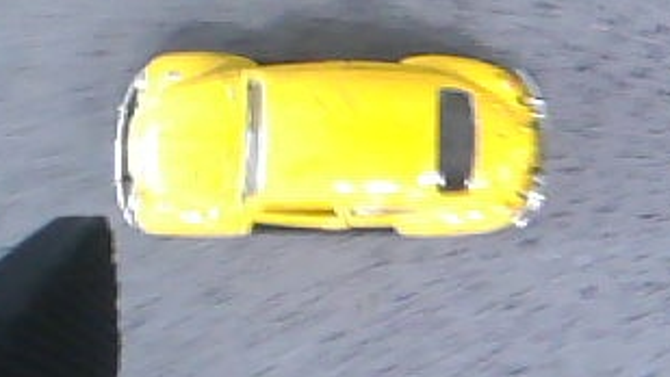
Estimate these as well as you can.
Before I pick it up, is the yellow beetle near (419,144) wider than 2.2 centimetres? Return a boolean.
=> true
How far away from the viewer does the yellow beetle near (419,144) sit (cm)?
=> Estimated at 25.6 centimetres.
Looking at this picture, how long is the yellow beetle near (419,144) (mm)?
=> I'd put the yellow beetle near (419,144) at 107 millimetres.
